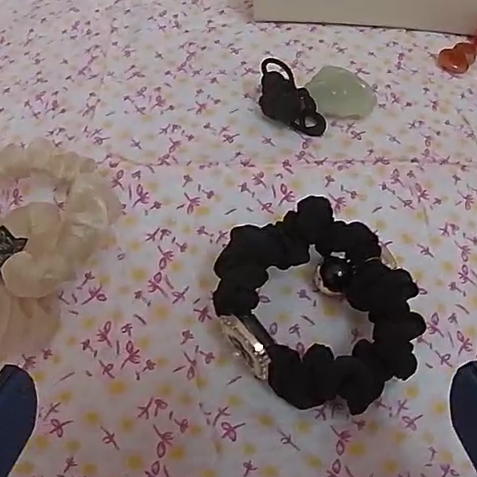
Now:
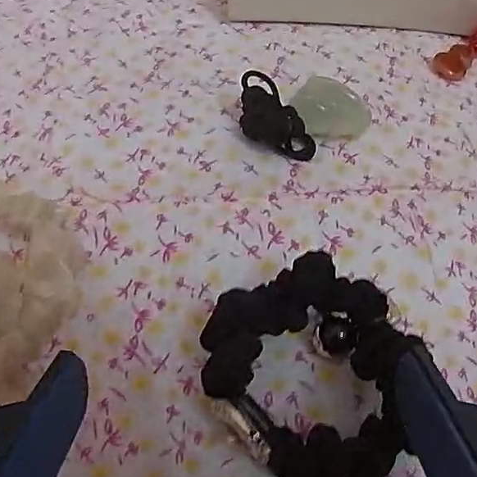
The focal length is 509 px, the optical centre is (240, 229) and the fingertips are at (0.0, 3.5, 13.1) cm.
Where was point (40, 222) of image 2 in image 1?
[82, 175]
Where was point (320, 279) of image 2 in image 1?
[320, 220]
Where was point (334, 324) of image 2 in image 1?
[334, 264]
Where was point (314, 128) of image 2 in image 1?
[324, 108]
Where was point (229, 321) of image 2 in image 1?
[239, 254]
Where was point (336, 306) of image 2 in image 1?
[335, 246]
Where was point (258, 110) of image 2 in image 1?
[275, 92]
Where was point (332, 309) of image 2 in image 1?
[331, 249]
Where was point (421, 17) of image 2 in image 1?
[430, 19]
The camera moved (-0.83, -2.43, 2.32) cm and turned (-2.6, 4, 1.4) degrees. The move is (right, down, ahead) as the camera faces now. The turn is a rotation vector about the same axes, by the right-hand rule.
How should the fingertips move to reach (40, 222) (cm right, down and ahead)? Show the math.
Match in image 1: (82, 175)
Lens distortion: large, but it mostly cancels out here
Corrected for the turn = (82, 175) rotated by (2.6, -4, -1.4) degrees = (39, 154)
Shift in y = 154 − 222 = -68 px
Pixels from centre = 154 − 229 = -75 px
Depth = (focal length × move down − pixels from centre × move ahead) ÷ shift = (509 × (-2.43) − (-75) × 2.32) ÷ (-68) = (-1236.87 − (-174)) ÷ (-68) = -1062.87 ÷ (-68) = 15.6 cm
Right of the camera ≈ -6.5 cm
Down from the camera ≈ -0.2 cm
From the fingertips = (right, down, depth) − fingertips = (-6.5, -0.2, 15.6) − (0.0, 3.5, 13.1) = (-6.5, -3.7, 2.5) cm
Would the fingertips close on that exact spot? no
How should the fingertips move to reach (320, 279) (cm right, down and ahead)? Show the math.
Match in image 1: (320, 220)
Lens distortion: small
Corrected for the turn = (320, 220) rotated by (2.6, -4, -1.4) degrees = (284, 196)
Shift in y = 196 − 279 = -83 px
Pixels from centre = 196 − 229 = -33 px
Depth = (focal length × move down − pixels from centre × move ahead) ÷ shift = (509 × (-2.43) − (-33) × 2.32) ÷ (-83) = (-1236.87 − (-76.56)) ÷ (-83) = -1160.31 ÷ (-83) = 14.0 cm
Right of the camera = (x − centre x) × depth ÷ focal length = (320 − 240) × 14.0 ÷ 509 = 2.2 cm
Down from the camera = (y − centre y) × depth ÷ focal length = (279 − 229) × 14.0 ÷ 509 = 1.4 cm
From the fingertips = (right, down, depth) − fingertips = (2.2, 1.4, 14.0) − (0.0, 3.5, 13.1) = (2.2, -2.1, 0.9) cm
Would the fingertips close on that exact spot? maybe
